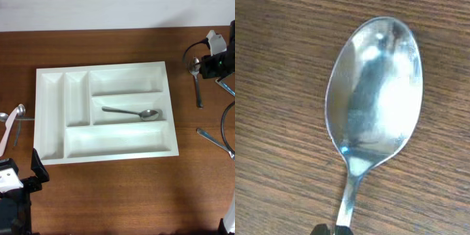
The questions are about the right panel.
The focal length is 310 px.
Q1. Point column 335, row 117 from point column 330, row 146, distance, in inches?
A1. 0.7 in

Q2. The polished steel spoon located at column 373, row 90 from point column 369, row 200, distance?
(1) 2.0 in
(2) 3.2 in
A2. 1

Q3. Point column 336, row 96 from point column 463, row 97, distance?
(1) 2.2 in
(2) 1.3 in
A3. 1

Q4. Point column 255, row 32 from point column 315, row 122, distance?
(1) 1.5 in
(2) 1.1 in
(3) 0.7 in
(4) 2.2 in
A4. 4

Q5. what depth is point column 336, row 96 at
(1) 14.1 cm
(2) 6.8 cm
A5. 1

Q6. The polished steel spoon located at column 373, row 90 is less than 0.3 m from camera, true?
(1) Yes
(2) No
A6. 1

